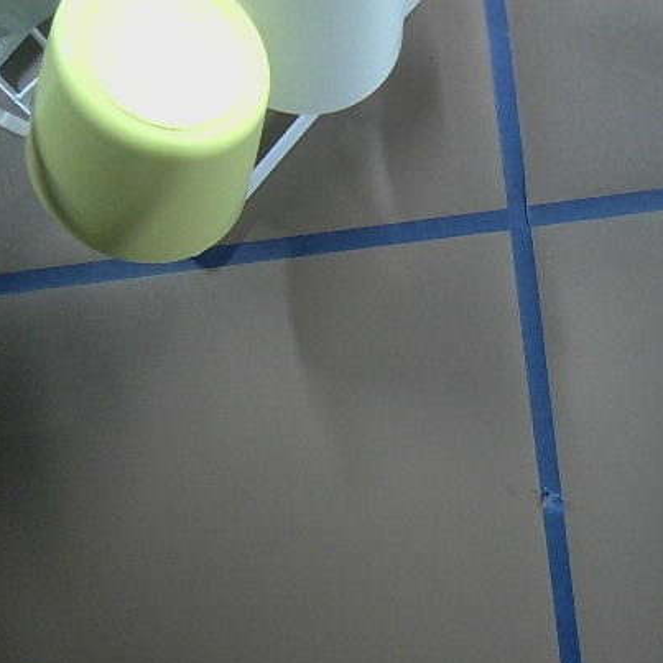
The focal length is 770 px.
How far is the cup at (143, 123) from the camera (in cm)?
21.5
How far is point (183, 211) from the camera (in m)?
0.237
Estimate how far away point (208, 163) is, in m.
0.216
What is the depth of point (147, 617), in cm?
37.2
